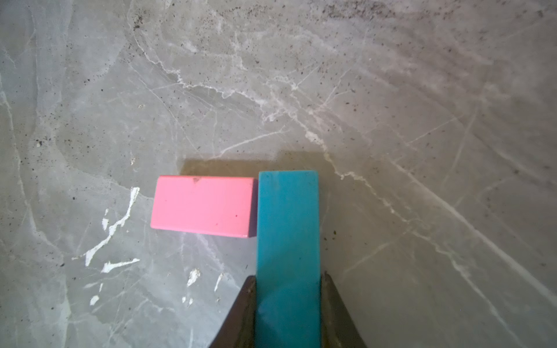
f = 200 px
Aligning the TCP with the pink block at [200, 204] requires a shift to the left.
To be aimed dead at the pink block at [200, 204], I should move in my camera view up.
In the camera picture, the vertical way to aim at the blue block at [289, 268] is up.
